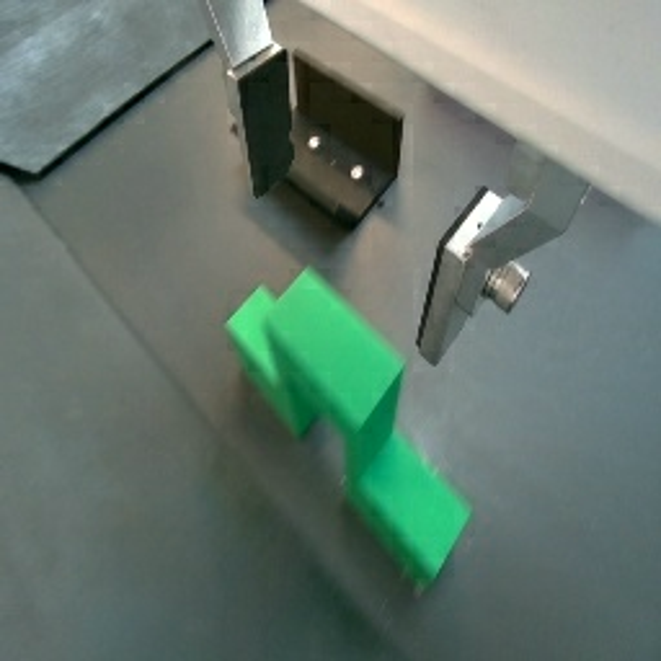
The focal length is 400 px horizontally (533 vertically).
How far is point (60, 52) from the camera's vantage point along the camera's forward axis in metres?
0.397

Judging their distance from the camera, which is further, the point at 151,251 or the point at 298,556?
the point at 151,251

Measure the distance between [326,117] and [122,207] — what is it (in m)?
0.200

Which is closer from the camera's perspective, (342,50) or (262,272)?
(262,272)

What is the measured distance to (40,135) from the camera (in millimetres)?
388

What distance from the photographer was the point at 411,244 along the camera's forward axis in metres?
0.332

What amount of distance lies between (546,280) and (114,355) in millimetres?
319

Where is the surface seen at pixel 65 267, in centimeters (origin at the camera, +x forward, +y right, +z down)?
(31.9, -20.5, -3.8)

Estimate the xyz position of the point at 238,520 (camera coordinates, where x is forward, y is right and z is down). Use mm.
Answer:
(223, -47, 79)

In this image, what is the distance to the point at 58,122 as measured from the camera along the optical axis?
0.396 m

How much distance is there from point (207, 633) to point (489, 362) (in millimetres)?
216

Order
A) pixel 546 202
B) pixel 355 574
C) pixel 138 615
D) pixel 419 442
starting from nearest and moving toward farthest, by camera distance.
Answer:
pixel 546 202, pixel 138 615, pixel 355 574, pixel 419 442

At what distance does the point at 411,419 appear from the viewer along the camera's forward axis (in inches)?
10.64

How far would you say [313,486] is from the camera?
25.6cm

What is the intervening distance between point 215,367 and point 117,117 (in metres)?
0.270

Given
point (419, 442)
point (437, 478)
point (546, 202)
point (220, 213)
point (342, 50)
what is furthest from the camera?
point (342, 50)

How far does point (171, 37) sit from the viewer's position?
44.7 cm

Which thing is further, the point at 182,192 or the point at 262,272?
the point at 182,192

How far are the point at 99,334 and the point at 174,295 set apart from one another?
0.204ft

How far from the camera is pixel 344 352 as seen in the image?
179 millimetres

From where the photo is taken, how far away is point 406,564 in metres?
0.222

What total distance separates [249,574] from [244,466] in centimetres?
6.8

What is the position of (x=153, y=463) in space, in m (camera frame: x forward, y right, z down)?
(0.223, -0.094, 0.056)
